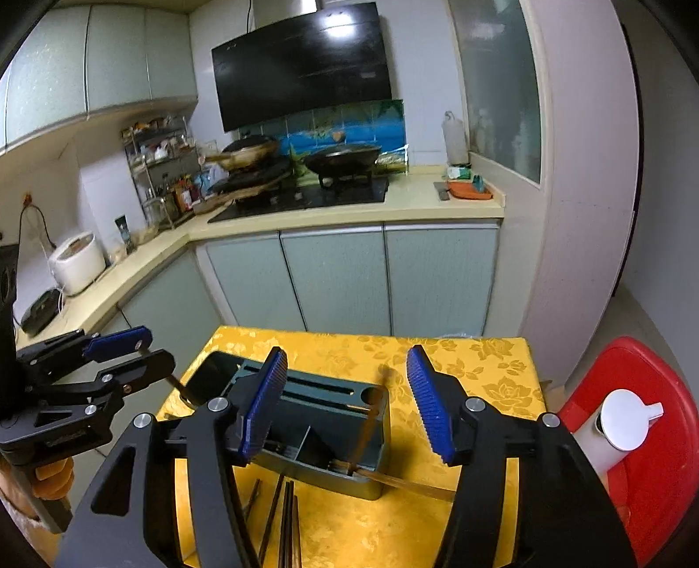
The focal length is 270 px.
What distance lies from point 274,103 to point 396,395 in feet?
4.136

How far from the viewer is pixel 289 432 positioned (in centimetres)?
27.4

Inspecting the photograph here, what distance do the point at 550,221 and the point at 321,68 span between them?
1076mm

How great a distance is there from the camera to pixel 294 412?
23.3 centimetres

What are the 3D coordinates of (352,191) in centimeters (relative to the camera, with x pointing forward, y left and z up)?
(101.4, -1.3, 36.0)

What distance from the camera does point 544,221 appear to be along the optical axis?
47.1 centimetres

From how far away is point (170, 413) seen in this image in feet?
1.250

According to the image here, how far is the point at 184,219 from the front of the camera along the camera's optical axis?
1155 millimetres

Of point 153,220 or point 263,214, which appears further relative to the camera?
point 153,220

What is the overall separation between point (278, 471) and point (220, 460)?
0.307 metres

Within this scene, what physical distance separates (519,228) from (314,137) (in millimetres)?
1046

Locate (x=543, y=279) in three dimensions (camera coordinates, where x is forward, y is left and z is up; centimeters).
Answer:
(54.2, -47.6, 1.1)

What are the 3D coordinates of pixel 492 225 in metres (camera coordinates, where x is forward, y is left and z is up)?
(0.763, -0.454, 0.187)

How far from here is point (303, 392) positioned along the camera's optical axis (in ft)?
0.741

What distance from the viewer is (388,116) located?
1100 mm

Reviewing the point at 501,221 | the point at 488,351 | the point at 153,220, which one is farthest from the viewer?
the point at 153,220

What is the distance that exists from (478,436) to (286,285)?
1019 millimetres

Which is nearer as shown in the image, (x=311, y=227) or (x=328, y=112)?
(x=311, y=227)

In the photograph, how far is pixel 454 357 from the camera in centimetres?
42.8

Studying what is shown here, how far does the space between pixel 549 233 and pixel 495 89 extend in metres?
0.518

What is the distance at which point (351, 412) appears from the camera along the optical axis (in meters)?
0.204

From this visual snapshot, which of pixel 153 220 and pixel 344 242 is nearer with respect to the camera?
pixel 344 242

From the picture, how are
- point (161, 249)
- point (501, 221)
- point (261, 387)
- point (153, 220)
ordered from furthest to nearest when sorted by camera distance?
1. point (153, 220)
2. point (161, 249)
3. point (501, 221)
4. point (261, 387)
